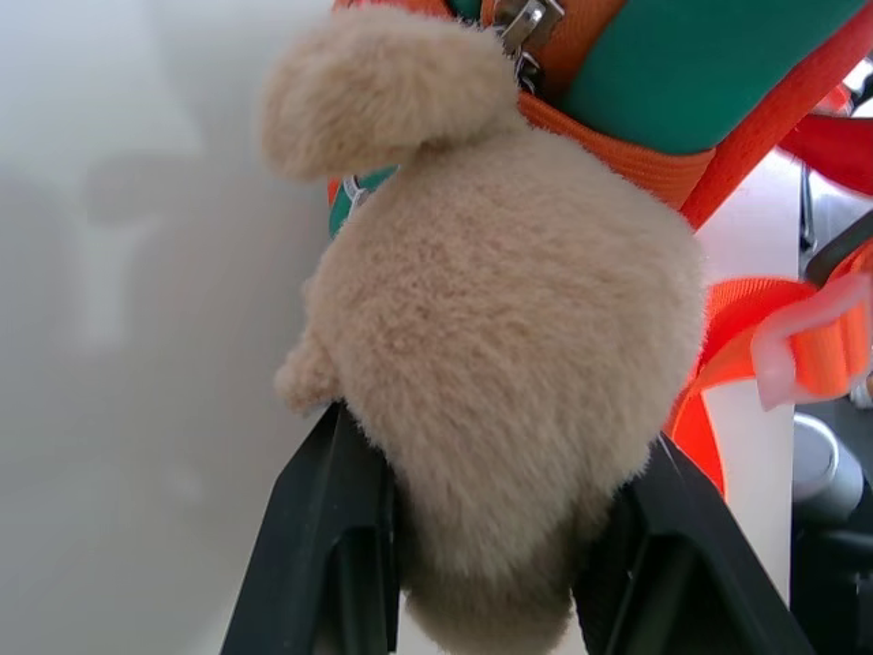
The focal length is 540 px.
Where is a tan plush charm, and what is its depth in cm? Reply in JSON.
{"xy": [506, 341], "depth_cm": 6.1}
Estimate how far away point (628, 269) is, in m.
0.063
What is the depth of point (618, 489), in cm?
6.4
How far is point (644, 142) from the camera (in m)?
0.085
